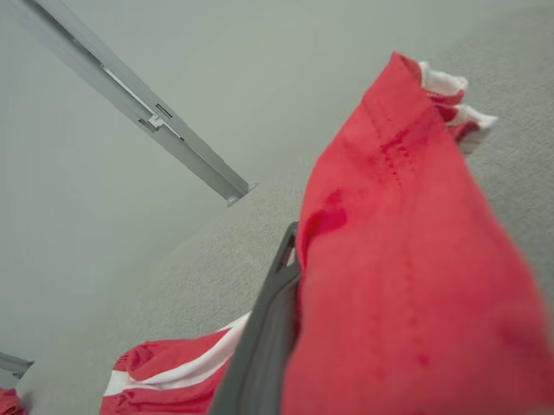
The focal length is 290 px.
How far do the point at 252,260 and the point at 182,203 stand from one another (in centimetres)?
50.7

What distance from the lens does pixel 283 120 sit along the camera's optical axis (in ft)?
2.078

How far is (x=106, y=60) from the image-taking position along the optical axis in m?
0.537

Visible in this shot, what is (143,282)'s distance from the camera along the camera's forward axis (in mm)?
419

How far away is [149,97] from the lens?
58.1 centimetres

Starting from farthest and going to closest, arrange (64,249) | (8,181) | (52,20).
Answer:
(64,249) → (8,181) → (52,20)

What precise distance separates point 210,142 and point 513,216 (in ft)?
1.923

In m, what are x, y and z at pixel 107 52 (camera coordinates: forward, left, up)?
(0.529, 0.308, 0.283)

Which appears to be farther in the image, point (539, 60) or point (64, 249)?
point (64, 249)

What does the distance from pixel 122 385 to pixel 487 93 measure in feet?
1.201

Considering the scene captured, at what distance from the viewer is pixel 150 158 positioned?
2.163 ft

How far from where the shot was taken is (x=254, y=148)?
66.4cm

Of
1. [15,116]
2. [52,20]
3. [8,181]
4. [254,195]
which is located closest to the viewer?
[254,195]

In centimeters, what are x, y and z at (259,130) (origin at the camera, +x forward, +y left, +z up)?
(64.0, 3.8, 17.2)

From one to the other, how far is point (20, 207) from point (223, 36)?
24.07 inches

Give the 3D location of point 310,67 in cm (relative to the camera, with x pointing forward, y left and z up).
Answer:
(57.7, -6.8, 28.7)

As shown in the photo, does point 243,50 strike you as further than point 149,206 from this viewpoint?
No

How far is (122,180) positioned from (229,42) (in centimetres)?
39.2

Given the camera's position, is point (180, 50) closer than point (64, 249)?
Yes

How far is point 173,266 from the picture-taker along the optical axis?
38.6 cm

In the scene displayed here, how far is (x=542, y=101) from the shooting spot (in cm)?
18.8

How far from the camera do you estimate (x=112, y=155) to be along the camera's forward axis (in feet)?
2.115

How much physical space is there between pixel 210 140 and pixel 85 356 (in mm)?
444
